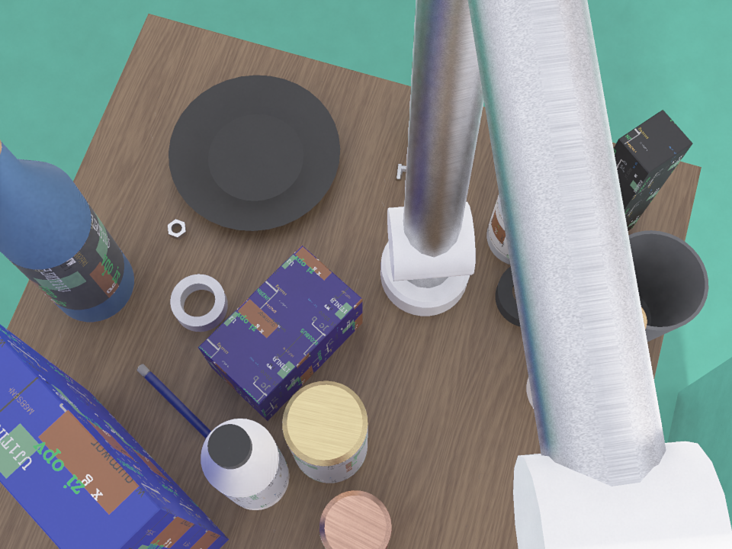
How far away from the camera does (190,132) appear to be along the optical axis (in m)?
0.941

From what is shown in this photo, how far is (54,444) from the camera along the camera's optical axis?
563 millimetres

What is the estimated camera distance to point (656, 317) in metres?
0.877

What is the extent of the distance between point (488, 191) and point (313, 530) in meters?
0.357

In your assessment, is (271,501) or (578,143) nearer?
(578,143)

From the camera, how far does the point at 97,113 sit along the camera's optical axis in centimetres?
186.2

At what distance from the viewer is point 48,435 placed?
56.5 cm

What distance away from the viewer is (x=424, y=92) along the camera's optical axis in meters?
0.597

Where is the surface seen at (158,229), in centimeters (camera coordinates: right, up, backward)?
(-19.8, 4.3, -92.3)

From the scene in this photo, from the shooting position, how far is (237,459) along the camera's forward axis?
2.206 ft

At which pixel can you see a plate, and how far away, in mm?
(254,152), 944 mm

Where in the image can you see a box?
(284,332)

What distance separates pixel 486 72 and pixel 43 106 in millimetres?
1643

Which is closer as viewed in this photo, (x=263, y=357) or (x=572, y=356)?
(x=572, y=356)

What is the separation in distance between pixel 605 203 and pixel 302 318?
47.3 centimetres

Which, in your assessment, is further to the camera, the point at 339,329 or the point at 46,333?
the point at 46,333

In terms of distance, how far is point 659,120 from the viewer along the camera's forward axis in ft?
2.479

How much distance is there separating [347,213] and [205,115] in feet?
0.563

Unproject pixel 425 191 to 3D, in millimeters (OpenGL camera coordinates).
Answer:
(43, 60, -699)
